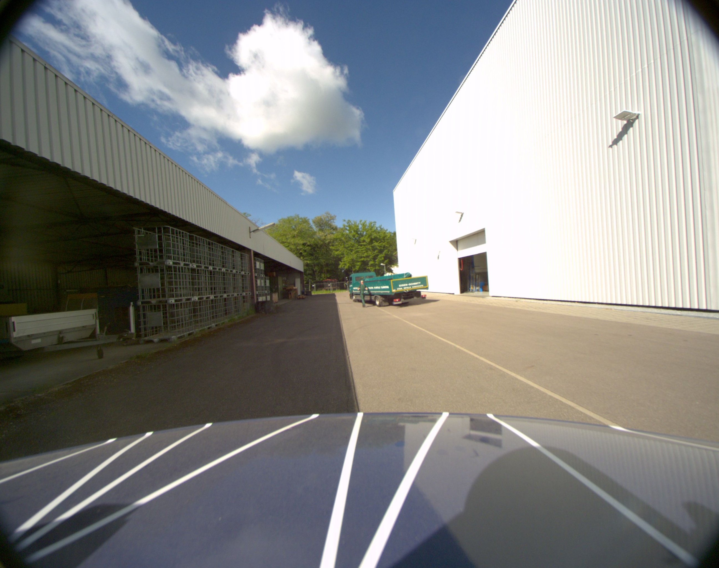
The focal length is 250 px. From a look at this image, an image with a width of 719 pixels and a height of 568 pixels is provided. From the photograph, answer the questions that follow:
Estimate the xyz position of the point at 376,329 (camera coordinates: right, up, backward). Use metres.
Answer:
(0.57, -1.56, -9.15)

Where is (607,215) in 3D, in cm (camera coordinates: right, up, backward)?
(848, 246, -866)

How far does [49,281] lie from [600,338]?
1142 inches

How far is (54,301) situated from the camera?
17322 millimetres

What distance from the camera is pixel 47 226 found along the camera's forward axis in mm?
11054

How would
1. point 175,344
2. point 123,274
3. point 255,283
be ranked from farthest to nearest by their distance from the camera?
point 123,274
point 255,283
point 175,344

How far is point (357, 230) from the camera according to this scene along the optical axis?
52.5 metres

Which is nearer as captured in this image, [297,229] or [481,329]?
[481,329]

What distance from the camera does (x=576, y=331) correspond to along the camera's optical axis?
661cm

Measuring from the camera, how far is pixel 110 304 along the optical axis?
26.0ft

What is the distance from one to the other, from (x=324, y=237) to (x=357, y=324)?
4912 centimetres

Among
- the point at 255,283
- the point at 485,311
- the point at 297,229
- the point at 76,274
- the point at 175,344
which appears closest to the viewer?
the point at 175,344

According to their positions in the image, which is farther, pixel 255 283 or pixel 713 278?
pixel 255 283

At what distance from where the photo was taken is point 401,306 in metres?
16.6

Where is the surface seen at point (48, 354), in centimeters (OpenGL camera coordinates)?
(-681, -149, -551)

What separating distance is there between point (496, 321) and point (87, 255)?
80.4 feet

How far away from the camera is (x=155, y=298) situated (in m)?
8.19

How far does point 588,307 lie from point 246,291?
1630 cm

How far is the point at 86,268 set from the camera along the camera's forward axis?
64.7 ft

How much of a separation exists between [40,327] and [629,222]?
15970 mm

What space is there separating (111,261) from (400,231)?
97.6 feet

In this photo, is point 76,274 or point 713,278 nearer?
point 713,278

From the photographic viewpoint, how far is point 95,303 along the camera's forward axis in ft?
25.7
